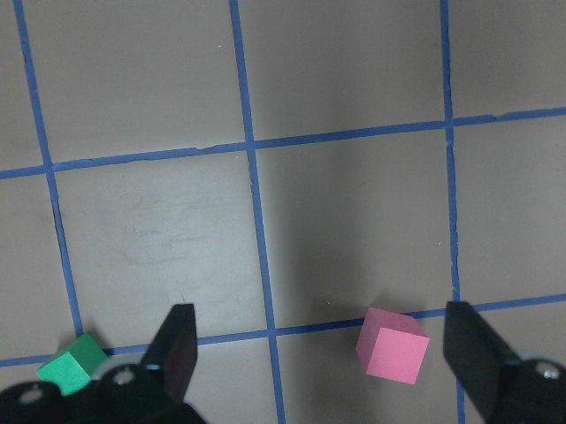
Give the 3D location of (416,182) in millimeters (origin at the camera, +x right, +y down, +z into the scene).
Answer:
(154, -34, 505)

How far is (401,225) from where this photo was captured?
51.3 cm

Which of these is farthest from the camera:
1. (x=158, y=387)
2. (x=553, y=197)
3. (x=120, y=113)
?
(x=553, y=197)

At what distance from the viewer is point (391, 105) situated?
1.609ft

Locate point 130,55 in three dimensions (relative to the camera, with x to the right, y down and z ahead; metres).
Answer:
(-0.182, -0.178, 0.471)

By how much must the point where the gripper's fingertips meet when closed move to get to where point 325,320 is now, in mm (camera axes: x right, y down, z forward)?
(33, 102, 369)

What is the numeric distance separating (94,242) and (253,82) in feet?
0.89

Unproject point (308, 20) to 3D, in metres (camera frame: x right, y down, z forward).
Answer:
(0.021, -0.217, 0.473)

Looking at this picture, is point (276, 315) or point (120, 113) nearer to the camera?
point (120, 113)

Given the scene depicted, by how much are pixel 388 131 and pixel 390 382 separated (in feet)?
1.07

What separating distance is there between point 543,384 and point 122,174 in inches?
18.94

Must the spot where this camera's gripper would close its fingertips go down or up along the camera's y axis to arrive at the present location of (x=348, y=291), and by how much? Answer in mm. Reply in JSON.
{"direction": "down", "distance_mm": 64}

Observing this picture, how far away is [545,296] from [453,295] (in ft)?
0.40

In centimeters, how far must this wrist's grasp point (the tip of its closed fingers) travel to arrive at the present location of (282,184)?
34.9

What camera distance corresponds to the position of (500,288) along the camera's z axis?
1.738ft

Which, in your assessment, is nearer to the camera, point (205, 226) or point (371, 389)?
point (205, 226)

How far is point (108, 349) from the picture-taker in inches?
20.63

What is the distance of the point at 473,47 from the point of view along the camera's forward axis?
0.48 metres

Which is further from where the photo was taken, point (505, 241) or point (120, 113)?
point (505, 241)

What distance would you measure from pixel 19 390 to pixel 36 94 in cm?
47.9

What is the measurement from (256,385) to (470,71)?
472 mm

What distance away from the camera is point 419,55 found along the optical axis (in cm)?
48.3

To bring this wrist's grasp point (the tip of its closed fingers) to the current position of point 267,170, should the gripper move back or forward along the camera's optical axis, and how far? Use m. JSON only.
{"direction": "forward", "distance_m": 0.338}

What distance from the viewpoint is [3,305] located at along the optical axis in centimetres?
51.0

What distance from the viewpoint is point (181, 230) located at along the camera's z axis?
1.655ft

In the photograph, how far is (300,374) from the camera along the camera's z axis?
538 millimetres

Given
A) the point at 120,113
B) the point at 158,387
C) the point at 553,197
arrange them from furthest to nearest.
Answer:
1. the point at 553,197
2. the point at 120,113
3. the point at 158,387
